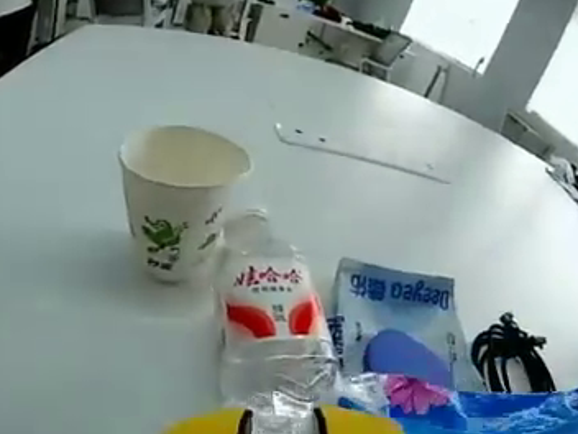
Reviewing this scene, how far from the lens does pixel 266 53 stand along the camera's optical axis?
0.80m

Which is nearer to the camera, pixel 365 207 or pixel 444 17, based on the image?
pixel 365 207

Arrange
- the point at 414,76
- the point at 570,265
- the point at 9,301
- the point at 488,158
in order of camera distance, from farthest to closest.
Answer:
the point at 414,76 → the point at 488,158 → the point at 570,265 → the point at 9,301

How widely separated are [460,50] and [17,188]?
152.51 inches

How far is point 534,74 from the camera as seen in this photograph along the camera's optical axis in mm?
2172

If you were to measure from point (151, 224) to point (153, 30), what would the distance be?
80.8cm

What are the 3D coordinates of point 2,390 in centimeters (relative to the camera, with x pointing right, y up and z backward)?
(-15.2, -8.5, -11.8)

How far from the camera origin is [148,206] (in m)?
0.17

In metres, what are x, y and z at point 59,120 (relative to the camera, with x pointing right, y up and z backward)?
(-0.258, 0.118, -0.323)

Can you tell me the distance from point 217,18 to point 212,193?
8.957 ft

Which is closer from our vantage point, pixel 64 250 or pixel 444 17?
pixel 64 250

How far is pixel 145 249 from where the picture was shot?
0.625 feet

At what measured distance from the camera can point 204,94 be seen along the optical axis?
472 mm

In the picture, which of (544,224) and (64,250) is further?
(544,224)

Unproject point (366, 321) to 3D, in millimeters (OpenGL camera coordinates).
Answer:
(53, -70, -223)

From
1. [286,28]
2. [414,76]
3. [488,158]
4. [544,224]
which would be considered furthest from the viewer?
[414,76]

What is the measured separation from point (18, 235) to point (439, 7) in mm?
4420

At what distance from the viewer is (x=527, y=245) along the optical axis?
45.7 cm

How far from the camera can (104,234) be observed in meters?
0.22

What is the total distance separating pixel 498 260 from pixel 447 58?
352.1 cm

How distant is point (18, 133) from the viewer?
0.28 meters

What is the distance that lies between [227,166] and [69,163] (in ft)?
0.59

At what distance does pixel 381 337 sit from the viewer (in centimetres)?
21.3
